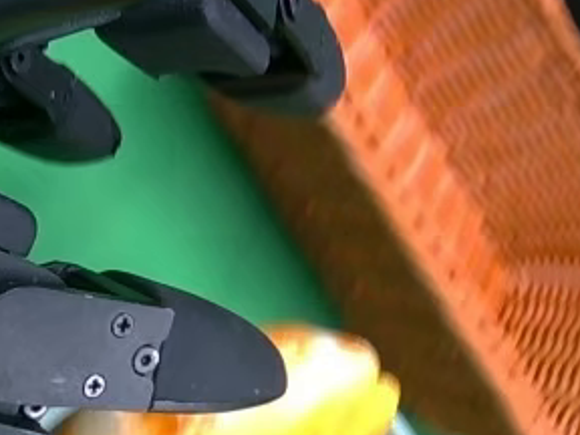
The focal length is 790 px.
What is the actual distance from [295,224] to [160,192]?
7.1cm

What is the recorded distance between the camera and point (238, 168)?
34.6 centimetres

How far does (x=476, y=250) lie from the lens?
46.3 centimetres

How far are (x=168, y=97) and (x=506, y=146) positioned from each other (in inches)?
8.36

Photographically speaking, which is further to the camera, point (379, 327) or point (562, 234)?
point (562, 234)

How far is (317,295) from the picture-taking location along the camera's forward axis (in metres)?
0.371

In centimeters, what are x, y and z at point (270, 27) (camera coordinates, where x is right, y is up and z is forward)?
(-0.4, 3.4, 14.0)

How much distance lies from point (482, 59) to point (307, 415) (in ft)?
0.984

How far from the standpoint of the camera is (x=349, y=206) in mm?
319

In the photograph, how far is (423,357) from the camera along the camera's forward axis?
0.353 m

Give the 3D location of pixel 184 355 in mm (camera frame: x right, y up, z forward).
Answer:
(-18, -23, 133)

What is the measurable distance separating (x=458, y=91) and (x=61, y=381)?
1.194ft

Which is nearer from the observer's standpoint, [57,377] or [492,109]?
[57,377]

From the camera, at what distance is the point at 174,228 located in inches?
12.36

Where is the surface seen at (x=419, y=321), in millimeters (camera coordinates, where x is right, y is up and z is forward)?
(53, -43, 337)

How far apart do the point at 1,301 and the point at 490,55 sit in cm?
36.9

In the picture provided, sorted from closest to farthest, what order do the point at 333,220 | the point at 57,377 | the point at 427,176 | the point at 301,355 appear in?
the point at 57,377
the point at 301,355
the point at 333,220
the point at 427,176

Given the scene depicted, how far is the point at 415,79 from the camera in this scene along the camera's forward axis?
0.442 meters

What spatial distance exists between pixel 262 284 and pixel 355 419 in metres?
0.156

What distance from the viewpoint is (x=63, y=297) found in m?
0.114

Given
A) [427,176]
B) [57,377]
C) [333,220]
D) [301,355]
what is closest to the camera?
[57,377]

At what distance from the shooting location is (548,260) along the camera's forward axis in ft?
1.566

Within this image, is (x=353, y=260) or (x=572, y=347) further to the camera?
(x=572, y=347)
